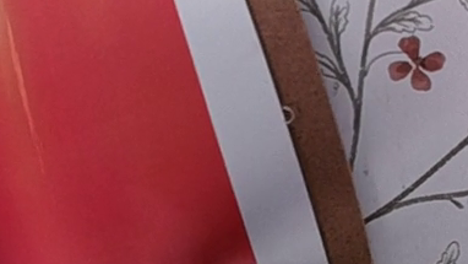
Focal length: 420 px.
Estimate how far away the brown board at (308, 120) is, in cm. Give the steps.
True span: about 1.0 cm
Opposite edges: (289, 127), (332, 113)
Apparent span = sqrt((332 - 289)^2 + (127 - 113)^2) = 45 px
Depth = focal length * true span / apparent span = 420 * 1.0 / 45 = 9.3 cm
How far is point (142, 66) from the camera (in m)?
0.104
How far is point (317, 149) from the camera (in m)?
0.092
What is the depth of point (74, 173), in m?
0.116
